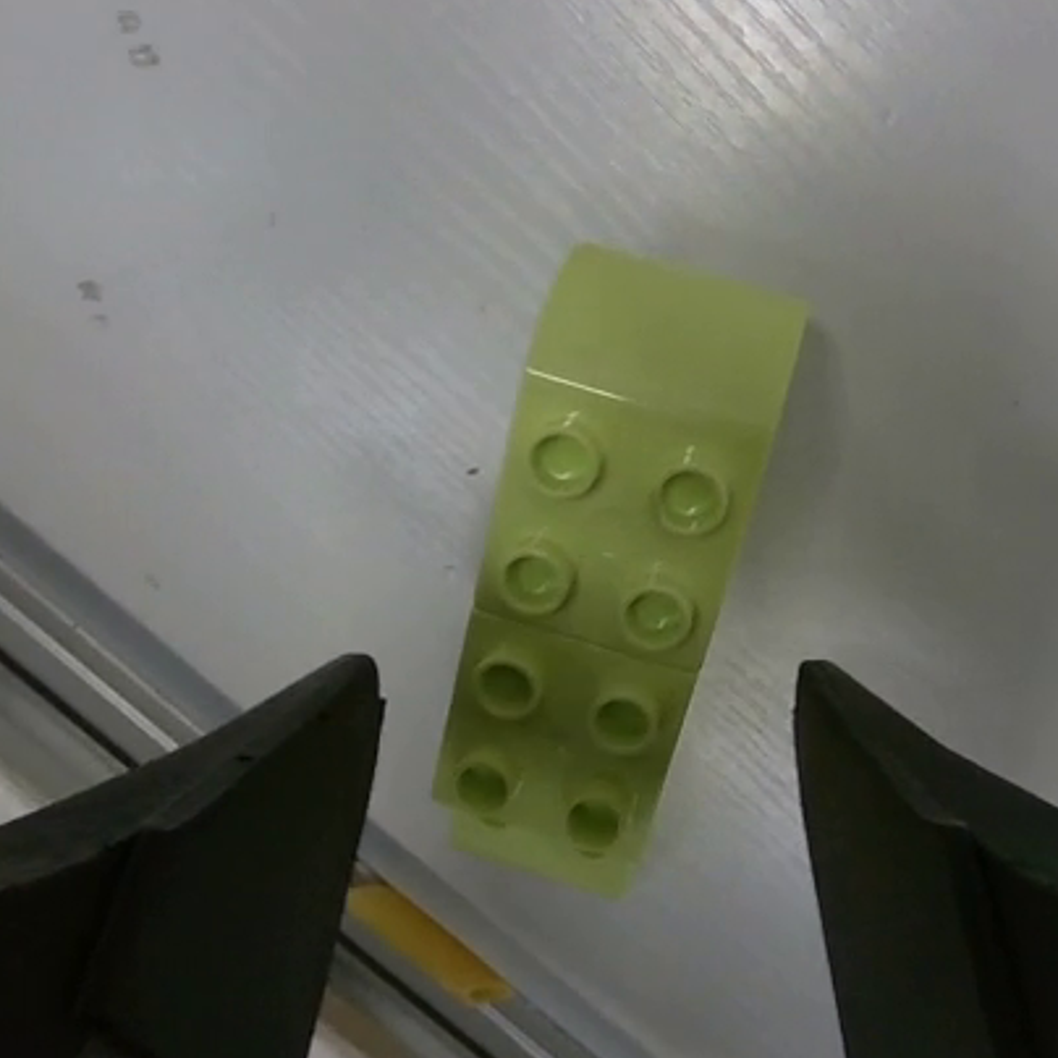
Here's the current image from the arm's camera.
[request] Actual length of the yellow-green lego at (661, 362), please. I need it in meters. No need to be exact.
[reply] 0.09 m
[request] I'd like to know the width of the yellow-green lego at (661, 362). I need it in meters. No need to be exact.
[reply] 0.03 m
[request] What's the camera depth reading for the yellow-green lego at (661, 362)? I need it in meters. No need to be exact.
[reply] 0.12 m
